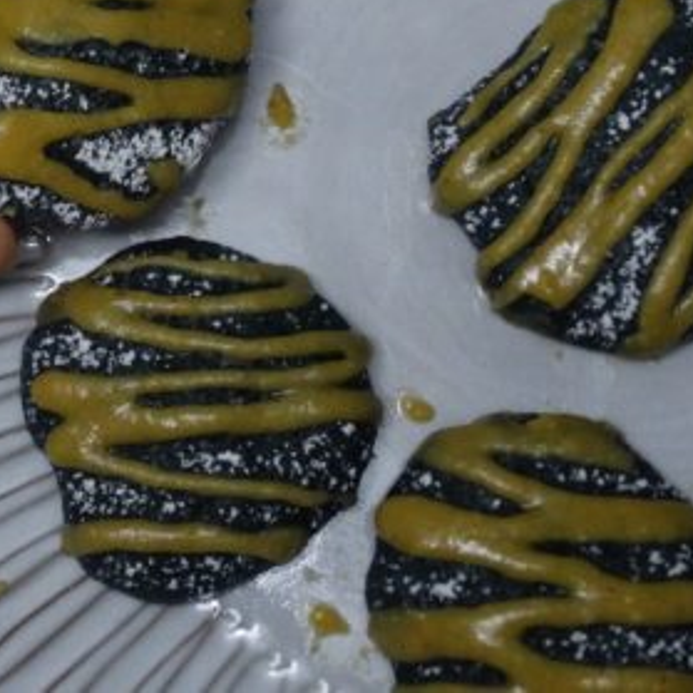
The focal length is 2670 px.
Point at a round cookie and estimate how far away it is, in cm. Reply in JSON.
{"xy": [194, 416], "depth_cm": 41.4}
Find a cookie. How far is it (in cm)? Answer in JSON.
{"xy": [65, 45], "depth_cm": 41.2}
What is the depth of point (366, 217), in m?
0.438
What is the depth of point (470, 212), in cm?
42.3
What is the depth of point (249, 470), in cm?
41.5
